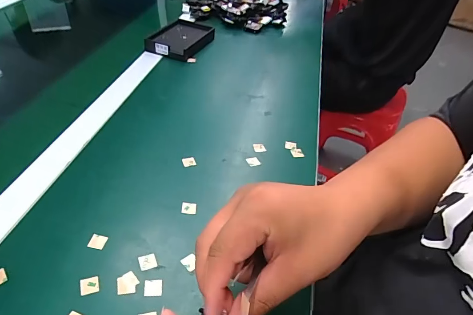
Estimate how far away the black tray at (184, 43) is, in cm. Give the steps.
Opposite edges: (144, 49), (214, 30)
Actual size: about 14.7 cm
Apparent size = sqrt((214 - 144)^2 + (49 - 30)^2) = 73 px
Focal length: about 320 px
Distance = focal length * actual size / apparent size = 320 * 14.7 / 73 = 64.4 cm
